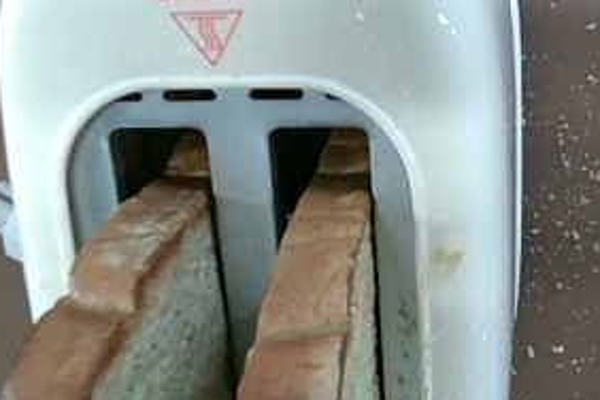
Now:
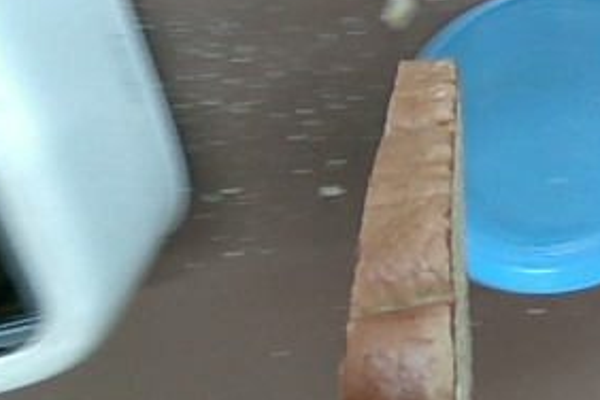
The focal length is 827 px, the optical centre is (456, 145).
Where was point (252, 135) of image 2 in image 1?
out of view
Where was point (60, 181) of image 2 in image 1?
[498, 368]
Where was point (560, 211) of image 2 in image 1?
out of view
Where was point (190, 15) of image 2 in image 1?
[586, 121]
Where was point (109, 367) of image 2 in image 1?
out of view
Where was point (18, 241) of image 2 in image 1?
out of view
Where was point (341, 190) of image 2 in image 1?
out of view
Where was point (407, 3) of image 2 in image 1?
out of view
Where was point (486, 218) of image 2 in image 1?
out of view
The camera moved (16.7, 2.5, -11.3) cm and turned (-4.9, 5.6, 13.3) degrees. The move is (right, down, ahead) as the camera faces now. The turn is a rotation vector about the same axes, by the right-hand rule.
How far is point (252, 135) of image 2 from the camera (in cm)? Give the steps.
Match in image 1: out of view, so can't triangulate
Depth by eye ≈ 50.2 cm
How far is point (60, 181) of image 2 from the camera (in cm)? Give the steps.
Match in image 1: (498, 368)
Lens distortion: small
With the camera's turn undone = (498, 368) rotated by (4.9, -5.6, -13.3) degrees = (459, 288)
Shift in x = 459 - 60 = 399 px
Pixels from centre = 459 - 456 = 3 px
Depth = (focal length · move right - pixels from centre · move ahead) / shift = (827 · 16.7 - 3 · (-11.3)) / 399 = (13810.9 - (-33.9)) / 399 = 13844.8 / 399 = 34.7 cm
